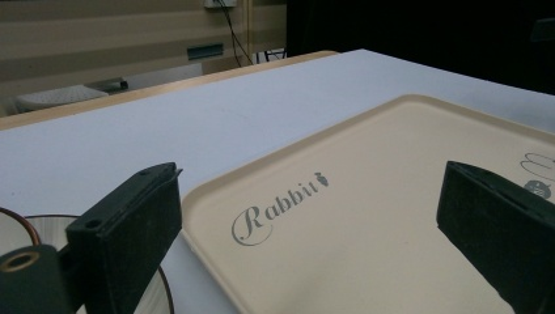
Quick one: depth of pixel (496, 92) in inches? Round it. around 18 inches
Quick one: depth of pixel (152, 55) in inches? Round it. around 52 inches
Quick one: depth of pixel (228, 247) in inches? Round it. around 7 inches
